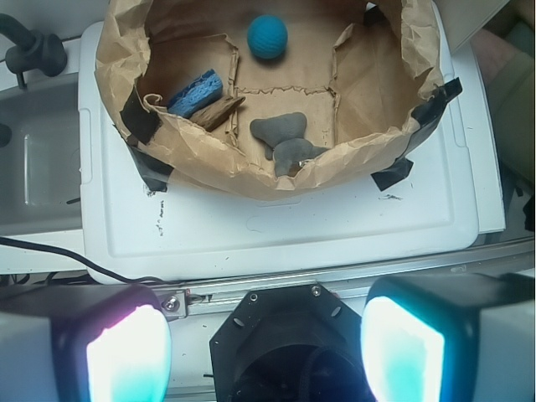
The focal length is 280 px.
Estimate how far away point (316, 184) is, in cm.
16.3
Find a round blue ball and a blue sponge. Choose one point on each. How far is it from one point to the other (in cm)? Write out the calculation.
Round blue ball: at (266, 33), depth ≈ 27.2 cm
Blue sponge: at (205, 90), depth ≈ 26.6 cm
Offset in the image plane ≈ 8.6 cm
Depth offset = 27.2 − 26.6 = 0.6 cm
Total distance = √(offset in the image plane² + depth offset²) = √(8.6² + 0.6²) = 8.6 cm
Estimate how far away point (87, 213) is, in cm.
29.1
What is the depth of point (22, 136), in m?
0.317
